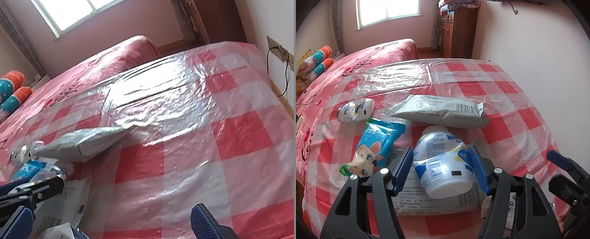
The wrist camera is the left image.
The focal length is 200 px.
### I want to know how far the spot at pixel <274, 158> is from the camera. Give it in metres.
approximately 0.147 metres

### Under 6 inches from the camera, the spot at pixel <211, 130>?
nope

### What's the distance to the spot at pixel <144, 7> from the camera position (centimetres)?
approximately 226.0 centimetres

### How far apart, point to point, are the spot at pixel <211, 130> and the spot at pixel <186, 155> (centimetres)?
approximately 4.1 centimetres

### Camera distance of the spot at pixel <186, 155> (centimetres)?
approximately 19.5 centimetres

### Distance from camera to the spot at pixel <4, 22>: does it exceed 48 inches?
yep

